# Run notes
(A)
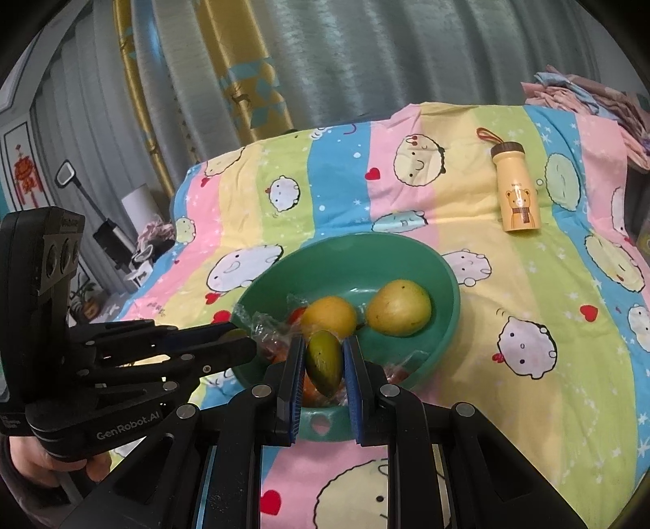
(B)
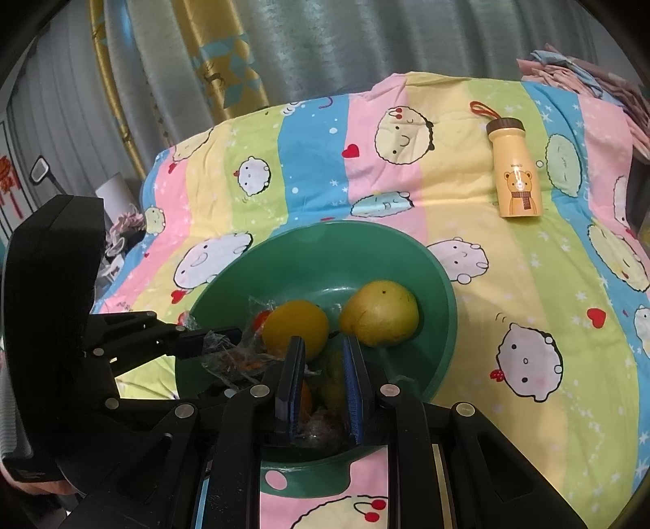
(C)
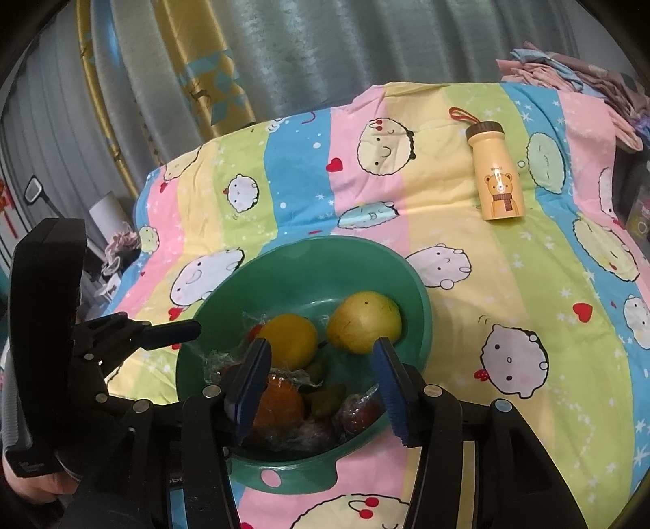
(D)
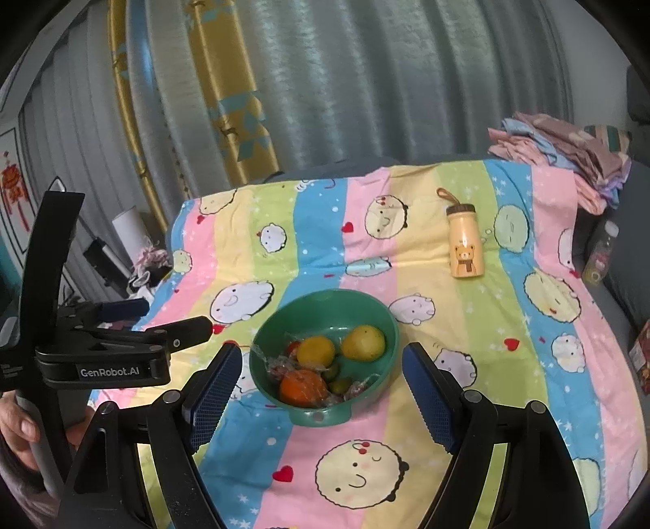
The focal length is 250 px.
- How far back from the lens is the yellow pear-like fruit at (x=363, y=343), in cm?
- 34.0 centimetres
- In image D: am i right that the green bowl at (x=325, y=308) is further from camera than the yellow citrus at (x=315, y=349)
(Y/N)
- Y
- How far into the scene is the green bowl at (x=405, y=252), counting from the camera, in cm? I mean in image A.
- 24.8 centimetres
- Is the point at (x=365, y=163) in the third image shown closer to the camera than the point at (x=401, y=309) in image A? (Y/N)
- N
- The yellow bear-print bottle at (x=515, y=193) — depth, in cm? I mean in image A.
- 27.4 centimetres
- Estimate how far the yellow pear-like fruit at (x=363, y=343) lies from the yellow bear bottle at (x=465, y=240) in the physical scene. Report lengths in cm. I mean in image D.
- 27.9 centimetres
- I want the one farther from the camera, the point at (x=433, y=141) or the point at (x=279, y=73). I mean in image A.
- the point at (x=279, y=73)
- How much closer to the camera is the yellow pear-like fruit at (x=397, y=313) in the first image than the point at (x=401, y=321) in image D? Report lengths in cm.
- 18.4 centimetres
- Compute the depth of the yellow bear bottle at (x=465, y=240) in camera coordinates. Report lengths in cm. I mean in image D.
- 41.6 centimetres
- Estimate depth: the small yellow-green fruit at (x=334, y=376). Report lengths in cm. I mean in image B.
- 18.2 centimetres
